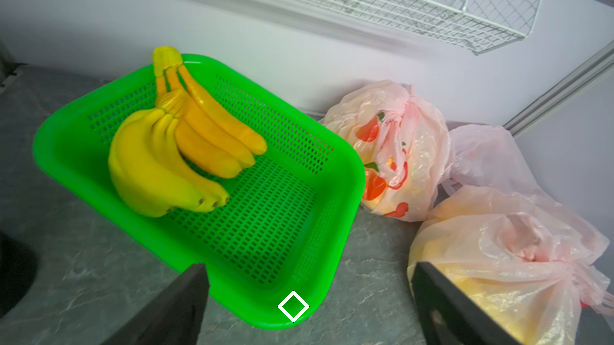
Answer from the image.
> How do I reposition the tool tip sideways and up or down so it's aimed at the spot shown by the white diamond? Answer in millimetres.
11 to the left and 152 down
